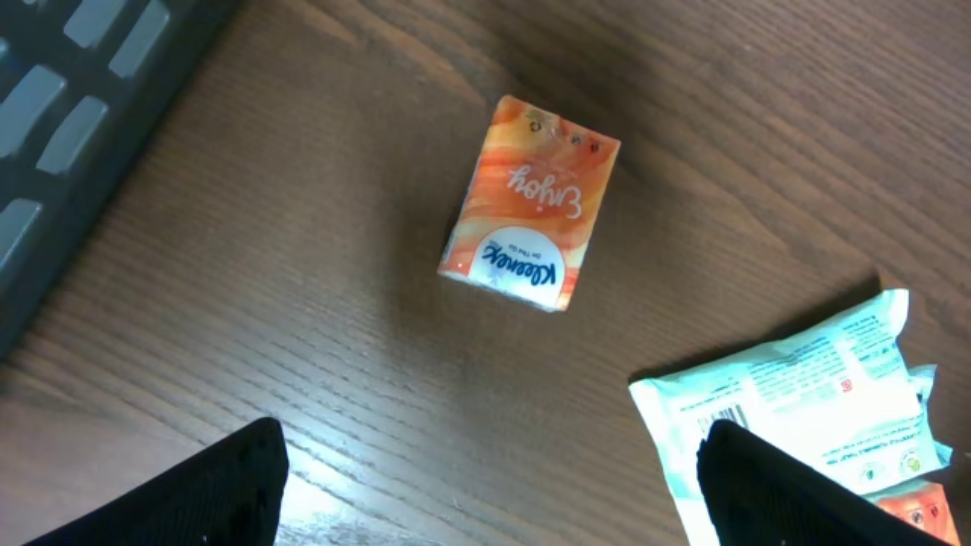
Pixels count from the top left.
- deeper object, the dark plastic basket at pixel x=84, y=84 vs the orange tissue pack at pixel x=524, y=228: The orange tissue pack
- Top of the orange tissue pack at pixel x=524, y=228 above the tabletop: 29 millimetres
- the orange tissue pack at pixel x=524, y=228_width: 50 millimetres
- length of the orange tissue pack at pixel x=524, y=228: 74 millimetres
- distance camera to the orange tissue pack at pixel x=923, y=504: 204 millimetres
